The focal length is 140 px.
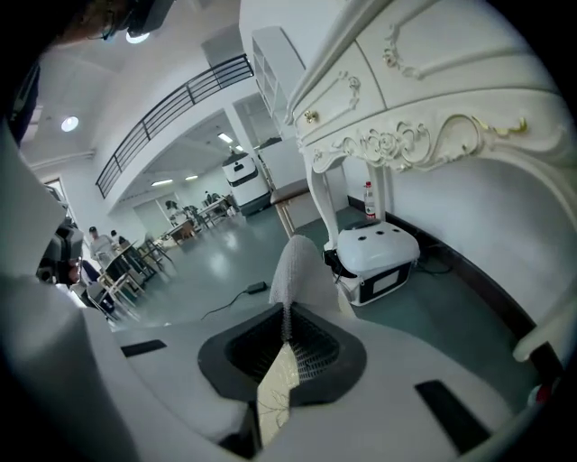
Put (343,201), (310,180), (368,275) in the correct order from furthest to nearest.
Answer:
1. (343,201)
2. (310,180)
3. (368,275)

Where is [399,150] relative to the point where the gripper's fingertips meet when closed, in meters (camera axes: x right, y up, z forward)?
(0.159, 0.164, 0.029)

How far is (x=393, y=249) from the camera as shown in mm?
398

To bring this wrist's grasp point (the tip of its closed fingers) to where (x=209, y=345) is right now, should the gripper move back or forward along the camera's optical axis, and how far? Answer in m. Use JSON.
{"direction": "back", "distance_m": 0.060}

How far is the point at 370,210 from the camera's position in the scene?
0.829m

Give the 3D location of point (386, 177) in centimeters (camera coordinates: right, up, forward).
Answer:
(58.6, 32.7, 66.8)

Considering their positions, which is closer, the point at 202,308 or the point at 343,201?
the point at 202,308

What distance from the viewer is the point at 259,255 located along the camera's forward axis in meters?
1.274

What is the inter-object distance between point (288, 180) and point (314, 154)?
2.454 ft

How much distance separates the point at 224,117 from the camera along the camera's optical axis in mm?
2876

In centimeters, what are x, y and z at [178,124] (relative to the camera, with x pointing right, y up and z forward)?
(-293.7, 294.6, 249.8)

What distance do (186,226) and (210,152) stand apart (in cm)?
259.1

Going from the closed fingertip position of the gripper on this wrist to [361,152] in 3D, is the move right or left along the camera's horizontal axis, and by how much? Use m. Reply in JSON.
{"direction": "right", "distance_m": 0.146}

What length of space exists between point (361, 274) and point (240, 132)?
12.201ft

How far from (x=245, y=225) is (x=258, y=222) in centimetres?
30.4

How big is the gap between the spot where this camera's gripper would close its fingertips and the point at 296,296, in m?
0.014

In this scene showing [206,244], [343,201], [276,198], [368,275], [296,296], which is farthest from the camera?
[206,244]

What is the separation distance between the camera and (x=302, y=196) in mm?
798

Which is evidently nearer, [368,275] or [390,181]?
[368,275]

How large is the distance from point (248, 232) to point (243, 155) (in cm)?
153.3

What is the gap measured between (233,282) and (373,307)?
3.242 feet

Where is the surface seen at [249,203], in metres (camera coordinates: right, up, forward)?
(-0.784, 0.601, 2.719)

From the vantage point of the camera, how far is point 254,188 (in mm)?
2629

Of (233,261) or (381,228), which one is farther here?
(233,261)

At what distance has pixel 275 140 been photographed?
6.890 feet

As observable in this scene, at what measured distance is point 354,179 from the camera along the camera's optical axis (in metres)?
1.036

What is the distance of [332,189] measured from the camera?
123.5 centimetres
